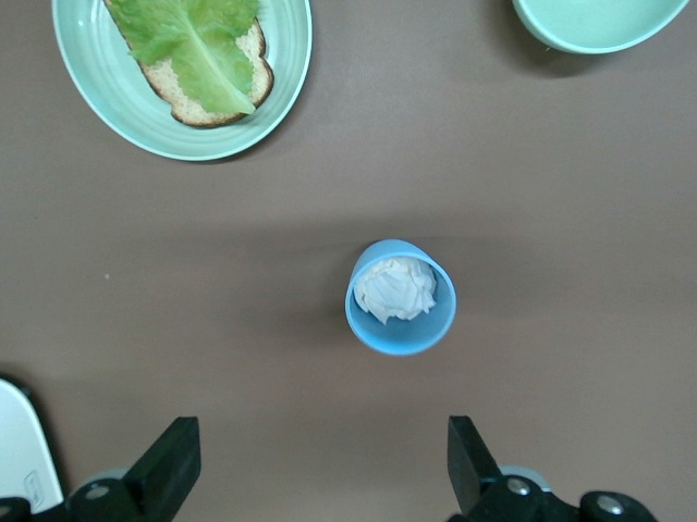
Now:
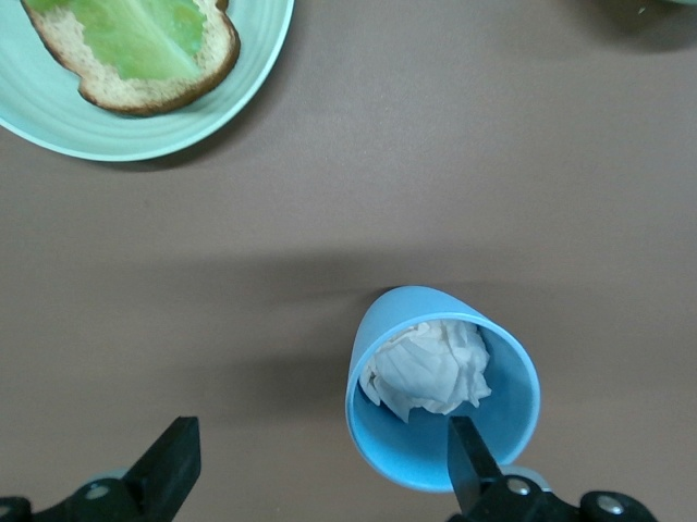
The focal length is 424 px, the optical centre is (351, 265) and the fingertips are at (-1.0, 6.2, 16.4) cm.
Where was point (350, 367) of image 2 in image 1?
[348, 289]
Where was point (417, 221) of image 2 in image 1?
[395, 195]
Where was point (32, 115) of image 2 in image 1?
[139, 129]
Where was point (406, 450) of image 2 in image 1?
[384, 337]
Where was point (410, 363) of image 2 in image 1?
[387, 287]
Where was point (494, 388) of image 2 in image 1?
[437, 301]
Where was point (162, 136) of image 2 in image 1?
[224, 141]
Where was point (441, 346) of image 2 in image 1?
[407, 276]
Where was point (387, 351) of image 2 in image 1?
[372, 280]
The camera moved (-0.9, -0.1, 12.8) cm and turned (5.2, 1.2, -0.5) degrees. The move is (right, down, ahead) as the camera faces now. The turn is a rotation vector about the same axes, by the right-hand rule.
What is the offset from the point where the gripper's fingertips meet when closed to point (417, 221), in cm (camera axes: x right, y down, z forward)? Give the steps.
In image 1: (395, 195)
Lens distortion: small
Corrected for the turn = (395, 195) rotated by (-5.2, -1.2, 0.5) degrees = (386, 234)
Shift in x = 386 - 417 = -31 px
Pixels from centre = 386 - 351 = 35 px
Depth = (focal length * move right - pixels from centre * move ahead) / shift = (424 * (-0.9) - 35 * 12.8) / (-31) = (-381.6 - 448) / (-31) = -829.6 / (-31) = 26.8 cm
Right of the camera = (x - centre x) * depth / focal length = (417 - 351) * 26.8 / 424 = 4.2 cm
Down from the camera = (y - centre y) * depth / focal length = (221 - 265) * 26.8 / 424 = -2.8 cm
From the fingertips = (right, down, depth) - fingertips = (4.2, -2.8, 26.8) - (-1.0, 6.2, 16.4) = (5.2, -9.0, 10.4) cm
Between the fingers? no
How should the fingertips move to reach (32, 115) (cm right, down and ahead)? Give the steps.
In image 1: (139, 129)
Lens distortion: small
Corrected for the turn = (139, 129) rotated by (-5.2, -1.2, 0.5) degrees = (134, 167)
Shift in x = 134 - 32 = 102 px
Pixels from centre = 134 - 351 = -217 px
Depth = (focal length * move right - pixels from centre * move ahead) / shift = (424 * (-0.9) - (-217) * 12.8) / 102 = (-381.6 - (-2777.6)) / 102 = 2396 / 102 = 23.5 cm
Right of the camera: about -18.0 cm
Down from the camera: about -8.4 cm
From the fingertips = (right, down, depth) - fingertips = (-18.0, -8.4, 23.5) - (-1.0, 6.2, 16.4) = (-17.0, -14.6, 7.1) cm
Between the fingers? no
